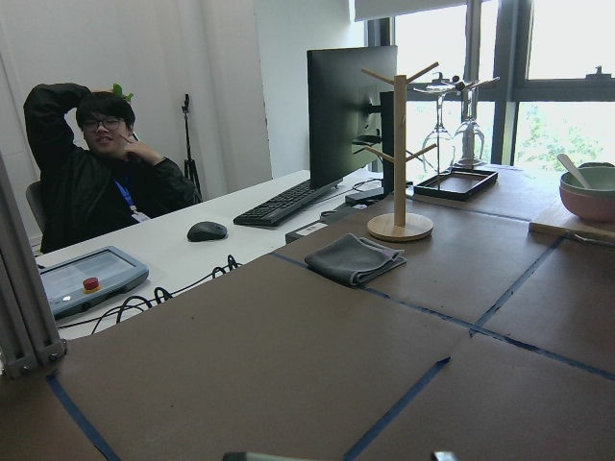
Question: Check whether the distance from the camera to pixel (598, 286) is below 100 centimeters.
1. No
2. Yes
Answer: 2

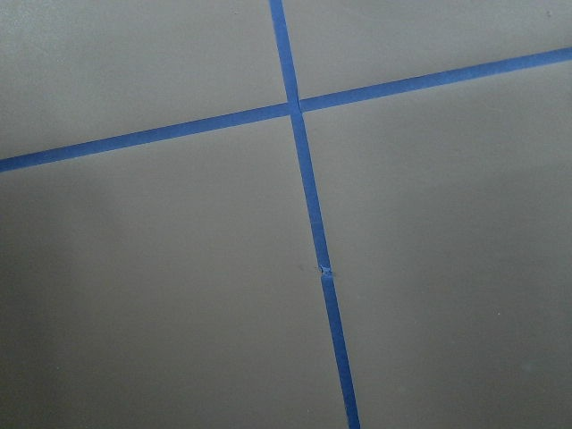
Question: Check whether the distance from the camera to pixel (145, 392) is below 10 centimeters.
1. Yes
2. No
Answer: 2

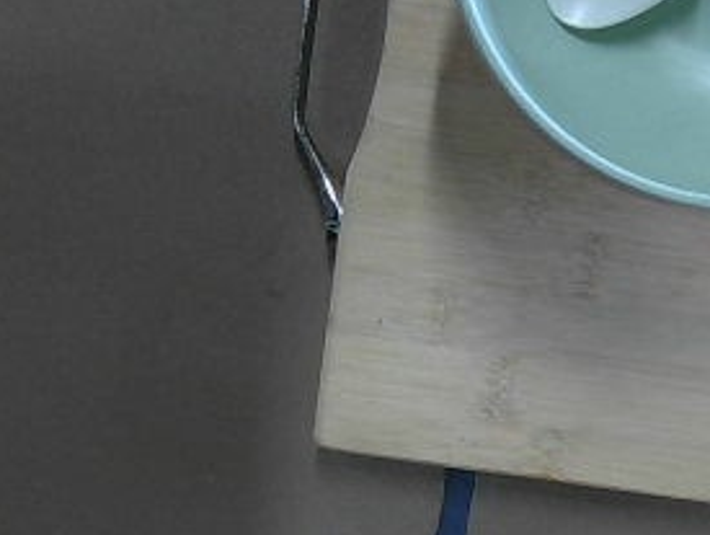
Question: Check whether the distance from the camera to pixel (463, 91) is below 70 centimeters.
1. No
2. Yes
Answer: 2

